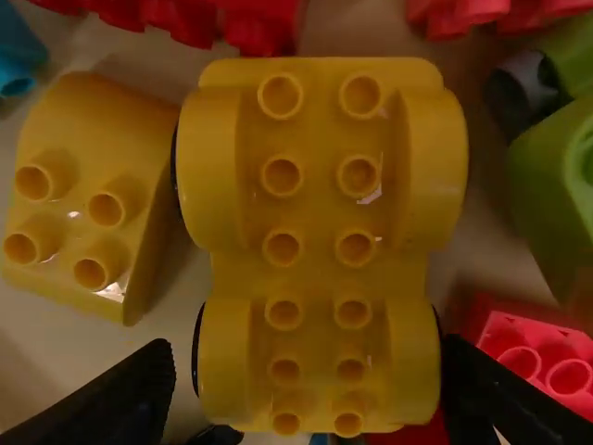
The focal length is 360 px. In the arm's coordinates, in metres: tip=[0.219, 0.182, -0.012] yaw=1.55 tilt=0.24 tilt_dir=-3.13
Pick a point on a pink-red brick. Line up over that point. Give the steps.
Pink-red brick: at (542, 356)
Where the gripper would land: (306, 357)
Error right in the image ~ 0.067 m
Error up in the image ~ -0.006 m
Image right, in the arm's axes = (cos(yaw), sin(yaw)) = (cos(1.55), sin(1.55)) = (0.021, 1.000)
Image up, in the arm's axes = (-sin(yaw), cos(yaw)) = (-1.000, 0.021)
Move = error right * image right + error up * image up = 0.067 * (0.021, 1.000) + (-0.006) * (-1.000, 0.021) = (0.007, 0.067) m
Target = tip + move = (0.219, 0.182) + (0.007, 0.067) = (0.226, 0.249) m
Distance to move = sqrt(0.007**2 + 0.067**2) = 0.067 m
Already lined up (within 0.02 m)? 0.067 >= 0.02, so no
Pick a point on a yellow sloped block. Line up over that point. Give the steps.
Yellow sloped block: at (79, 198)
Where the gripper would land: (306, 357)
Error right in the image ~ -0.052 m
Error up in the image ~ 0.043 m
Image right, in the arm's axes = (cos(yaw), sin(yaw)) = (cos(1.55), sin(1.55)) = (0.021, 1.000)
Image up, in the arm's axes = (-sin(yaw), cos(yaw)) = (-1.000, 0.021)
Move = error right * image right + error up * image up = -0.052 * (0.021, 1.000) + 0.043 * (-1.000, 0.021) = (-0.044, -0.051) m
Target = tip + move = (0.219, 0.182) + (-0.044, -0.051) = (0.175, 0.131) m
Distance to move = sqrt((-0.044)**2 + (-0.051)**2) = 0.067 m
Already lined up (within 0.02 m)? 0.067 >= 0.02, so no
